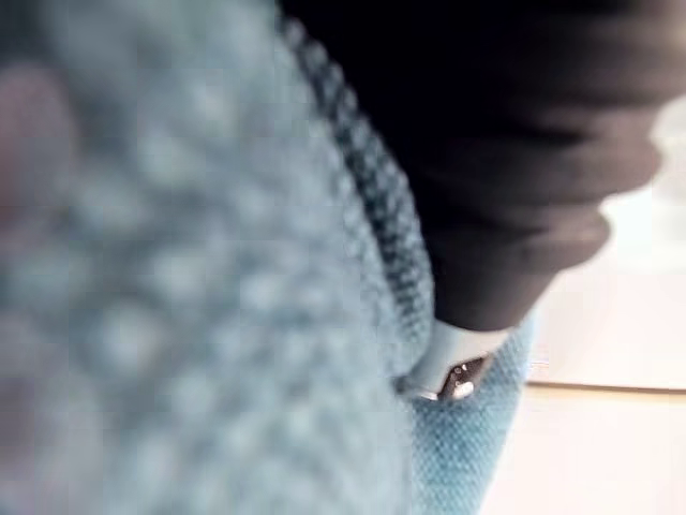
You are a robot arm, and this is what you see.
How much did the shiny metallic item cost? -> Can't tell from the photo.
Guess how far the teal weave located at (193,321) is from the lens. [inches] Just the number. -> 3.1
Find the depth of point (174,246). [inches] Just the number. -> 3.1
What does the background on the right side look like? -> It is a bright, pale surface with a thin dark line running across it.
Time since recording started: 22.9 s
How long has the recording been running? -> 22.9 s
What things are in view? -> Blue-green textured fabric, black gathered material, a small shiny metallic item, a pale surface
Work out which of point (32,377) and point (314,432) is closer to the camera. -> point (32,377)
